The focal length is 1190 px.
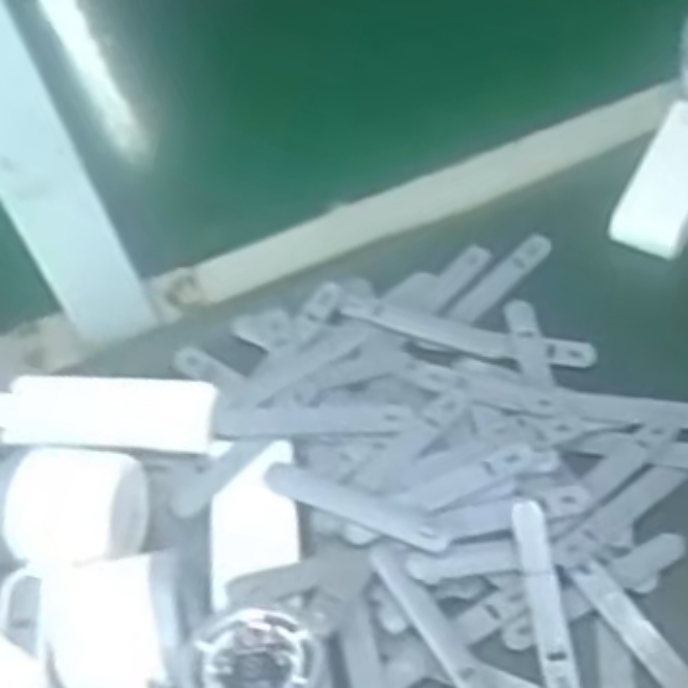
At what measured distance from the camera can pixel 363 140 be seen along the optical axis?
1.262m

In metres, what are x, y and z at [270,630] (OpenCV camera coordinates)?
(-0.030, 0.119, 0.500)

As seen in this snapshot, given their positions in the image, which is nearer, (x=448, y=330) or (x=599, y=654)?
(x=599, y=654)

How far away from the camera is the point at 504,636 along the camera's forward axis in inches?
20.84

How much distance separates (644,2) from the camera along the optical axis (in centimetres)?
122.0

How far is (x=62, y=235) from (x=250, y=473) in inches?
5.58

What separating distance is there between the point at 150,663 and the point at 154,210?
78.2cm

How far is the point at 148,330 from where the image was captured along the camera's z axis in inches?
25.96

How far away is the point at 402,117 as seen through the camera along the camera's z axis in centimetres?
124.6

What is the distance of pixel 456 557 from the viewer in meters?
0.540

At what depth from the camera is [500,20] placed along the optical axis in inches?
46.12

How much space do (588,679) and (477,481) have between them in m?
0.105

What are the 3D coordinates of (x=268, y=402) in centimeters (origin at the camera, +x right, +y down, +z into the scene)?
(-3.6, 2.9, 59.6)

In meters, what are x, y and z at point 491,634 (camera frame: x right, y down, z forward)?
(0.066, 0.131, 0.529)

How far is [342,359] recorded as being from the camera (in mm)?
623

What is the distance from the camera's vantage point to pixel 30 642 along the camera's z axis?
0.520 meters

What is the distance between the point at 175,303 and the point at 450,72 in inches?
24.56

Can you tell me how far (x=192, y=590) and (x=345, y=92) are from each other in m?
0.739

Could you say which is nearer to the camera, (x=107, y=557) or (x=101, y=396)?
(x=107, y=557)

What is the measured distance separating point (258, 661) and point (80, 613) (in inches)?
3.34
